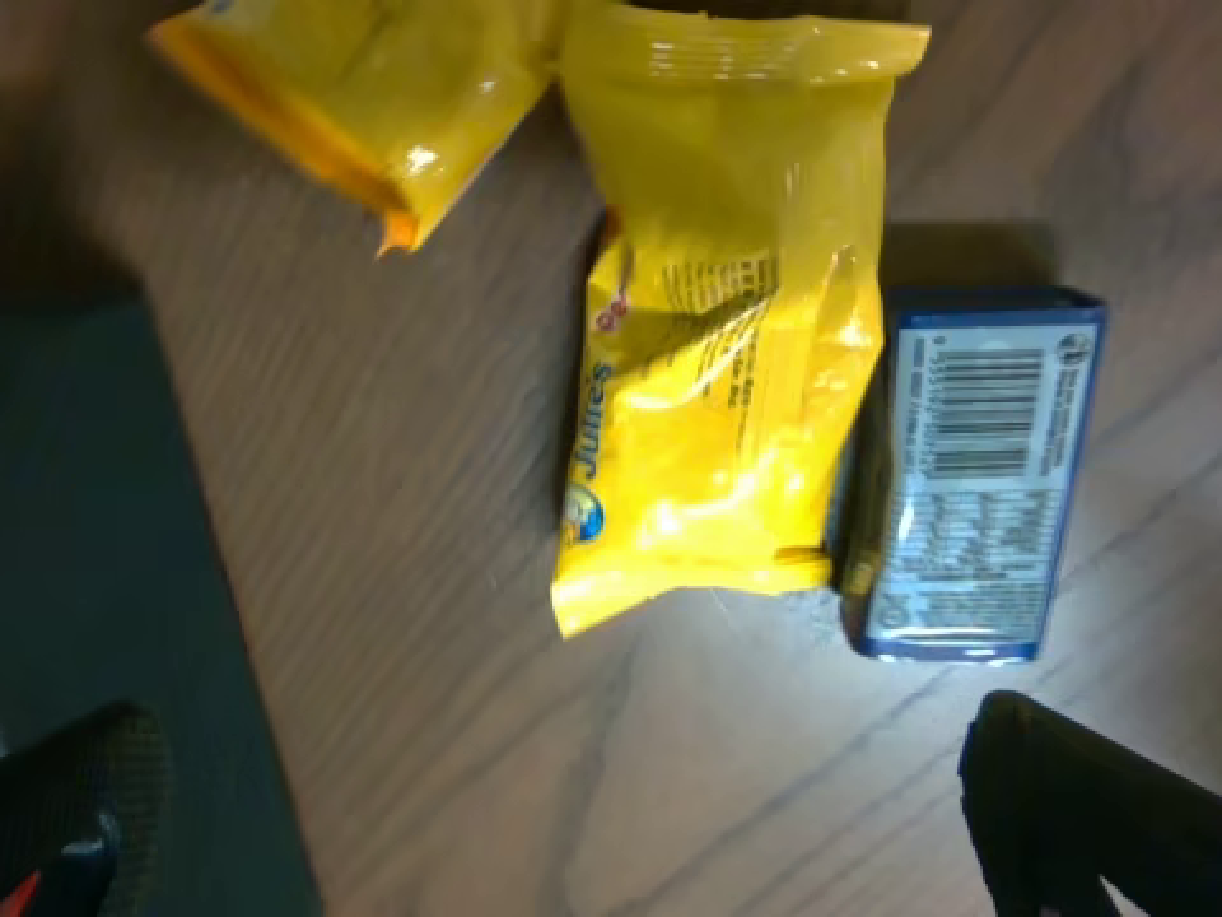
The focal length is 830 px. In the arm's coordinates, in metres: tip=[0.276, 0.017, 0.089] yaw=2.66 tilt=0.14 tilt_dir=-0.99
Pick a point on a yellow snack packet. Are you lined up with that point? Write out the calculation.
Yellow snack packet: at (726, 105)
Spot straight below the gripper: (607, 498)
Offset right in the image ≈ 0.018 m
Offset up in the image ≈ 0.073 m
Image right, in the arm's axes = (cos(yaw), sin(yaw)) = (cos(2.66), sin(2.66)) = (-0.886, 0.463)
Image up, in the arm's axes = (-sin(yaw), cos(yaw)) = (-0.463, -0.886)
Move = offset right × image right + offset up × image up = 0.018 × (-0.886, 0.463) + 0.073 × (-0.463, -0.886) = (-0.050, -0.056) m
New position = tip + move = (0.276, 0.017) + (-0.050, -0.056) = (0.226, -0.039) m
Length of the move = √((-0.050)² + (-0.056)²) = 0.075 m
Lined up (within 0.02 m)? 0.075 ≥ 0.02, so no
